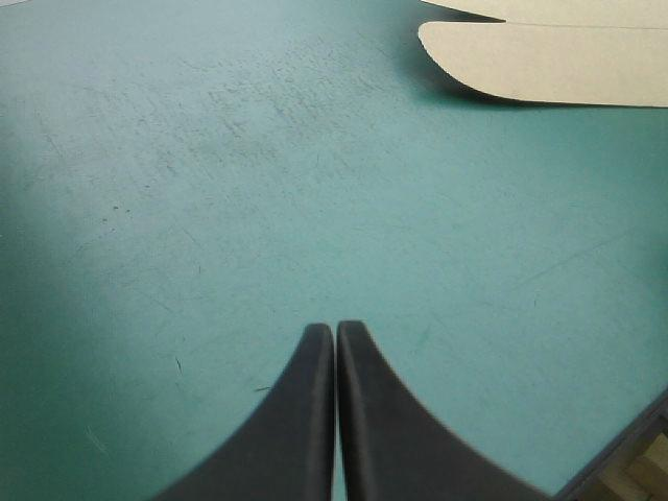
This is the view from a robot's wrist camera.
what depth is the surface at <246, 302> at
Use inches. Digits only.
13.1
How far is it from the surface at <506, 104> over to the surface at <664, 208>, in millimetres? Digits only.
163
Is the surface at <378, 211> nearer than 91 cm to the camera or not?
yep
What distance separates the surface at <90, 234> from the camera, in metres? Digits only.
0.365
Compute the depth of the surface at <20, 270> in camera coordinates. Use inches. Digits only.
13.5
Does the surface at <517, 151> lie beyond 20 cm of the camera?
yep
